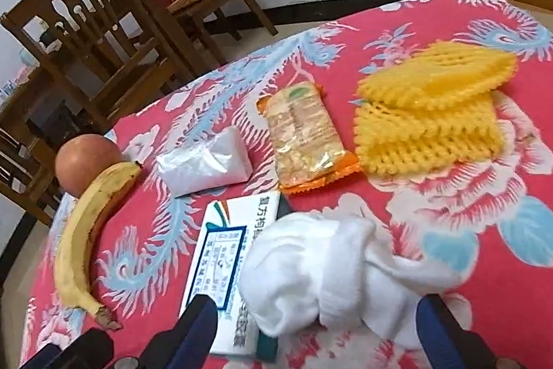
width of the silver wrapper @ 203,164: 1.4 in.
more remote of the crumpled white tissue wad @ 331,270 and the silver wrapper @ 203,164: The silver wrapper.
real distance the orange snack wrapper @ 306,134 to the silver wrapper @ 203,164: 2.9 in.
